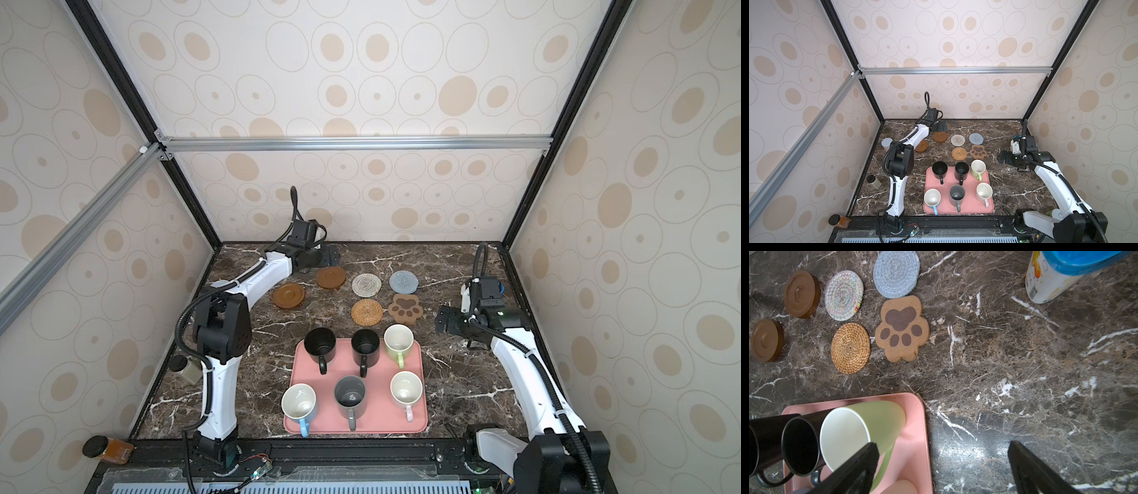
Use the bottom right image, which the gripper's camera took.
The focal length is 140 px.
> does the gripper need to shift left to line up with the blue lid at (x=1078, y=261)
no
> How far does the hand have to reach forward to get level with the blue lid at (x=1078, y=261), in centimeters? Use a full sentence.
The axial distance from the jaws to the blue lid at (x=1078, y=261) is 8.7 centimeters.
